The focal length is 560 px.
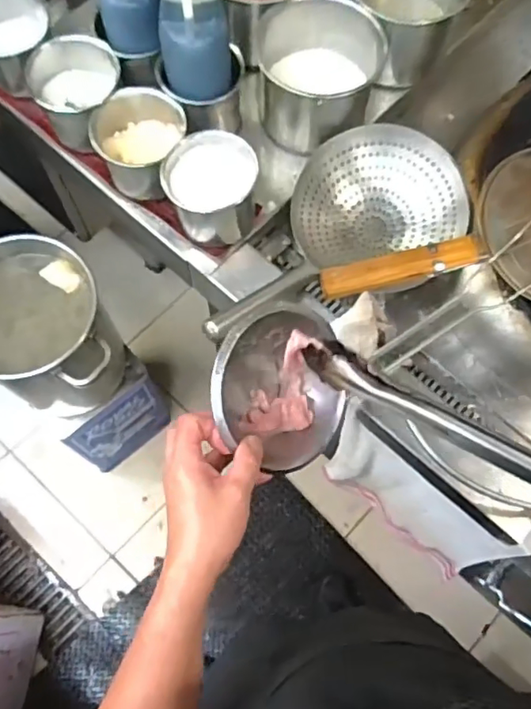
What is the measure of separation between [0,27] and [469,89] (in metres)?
0.958

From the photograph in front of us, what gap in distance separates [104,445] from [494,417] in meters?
0.938

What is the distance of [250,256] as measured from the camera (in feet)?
2.710

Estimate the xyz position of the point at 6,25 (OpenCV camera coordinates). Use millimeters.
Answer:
(-373, -465, 876)

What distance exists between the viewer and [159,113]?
846 millimetres

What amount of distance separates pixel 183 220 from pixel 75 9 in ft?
1.958

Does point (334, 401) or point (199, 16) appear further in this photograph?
point (199, 16)

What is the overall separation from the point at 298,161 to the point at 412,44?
241 mm

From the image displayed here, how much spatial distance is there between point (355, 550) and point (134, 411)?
2.239ft

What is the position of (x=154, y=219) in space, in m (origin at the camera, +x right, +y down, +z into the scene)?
(-0.162, -0.190, 0.846)

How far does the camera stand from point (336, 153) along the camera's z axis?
0.843 meters

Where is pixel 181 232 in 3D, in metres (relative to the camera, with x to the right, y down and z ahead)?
(-0.119, -0.167, 0.821)

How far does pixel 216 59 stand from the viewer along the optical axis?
80.2 centimetres

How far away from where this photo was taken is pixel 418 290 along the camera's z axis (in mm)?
862

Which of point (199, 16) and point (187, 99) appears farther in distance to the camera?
point (187, 99)

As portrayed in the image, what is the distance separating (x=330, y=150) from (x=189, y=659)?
0.705m

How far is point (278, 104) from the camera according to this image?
0.850 m

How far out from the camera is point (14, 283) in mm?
1014

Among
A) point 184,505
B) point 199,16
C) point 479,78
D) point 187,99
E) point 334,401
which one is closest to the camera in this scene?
point 184,505

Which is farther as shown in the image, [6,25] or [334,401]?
[6,25]

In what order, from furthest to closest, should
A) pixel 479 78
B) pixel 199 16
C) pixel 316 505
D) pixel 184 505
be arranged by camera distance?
pixel 316 505
pixel 479 78
pixel 199 16
pixel 184 505

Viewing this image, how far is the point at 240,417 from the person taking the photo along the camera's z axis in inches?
20.91

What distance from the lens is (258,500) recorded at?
1.508 meters
